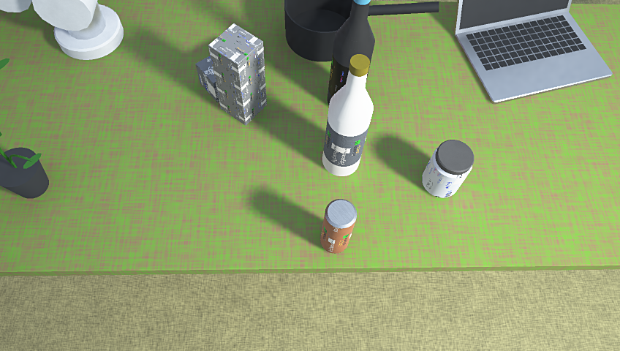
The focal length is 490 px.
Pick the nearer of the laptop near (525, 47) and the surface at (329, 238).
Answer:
The surface at (329, 238)
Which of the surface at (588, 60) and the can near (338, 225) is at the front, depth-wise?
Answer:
The can near (338, 225)
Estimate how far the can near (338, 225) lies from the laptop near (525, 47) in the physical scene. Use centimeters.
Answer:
70 cm
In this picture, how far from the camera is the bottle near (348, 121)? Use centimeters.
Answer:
83 cm
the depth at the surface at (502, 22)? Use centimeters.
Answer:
119 cm
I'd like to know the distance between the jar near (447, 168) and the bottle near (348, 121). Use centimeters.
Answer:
21 cm
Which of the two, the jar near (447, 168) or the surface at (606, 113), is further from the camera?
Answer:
The surface at (606, 113)
